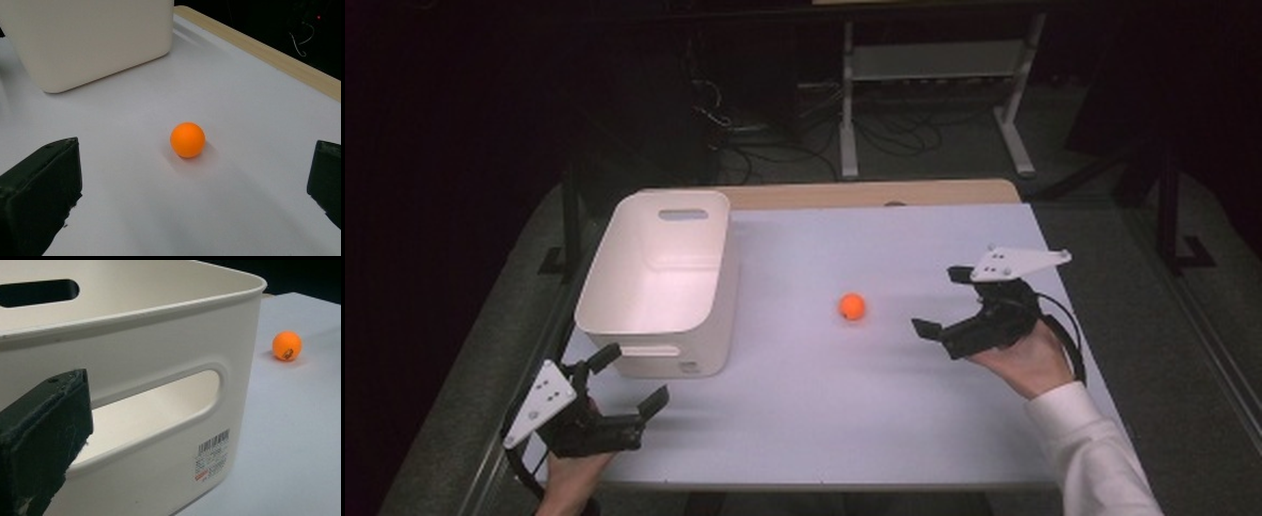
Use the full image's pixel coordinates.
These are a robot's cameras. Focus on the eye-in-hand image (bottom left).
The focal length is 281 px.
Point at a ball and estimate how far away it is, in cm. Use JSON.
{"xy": [287, 345], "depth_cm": 38.8}
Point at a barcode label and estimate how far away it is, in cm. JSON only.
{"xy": [212, 454], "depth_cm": 19.4}
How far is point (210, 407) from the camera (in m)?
0.17
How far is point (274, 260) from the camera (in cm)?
105.3
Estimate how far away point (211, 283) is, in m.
0.21
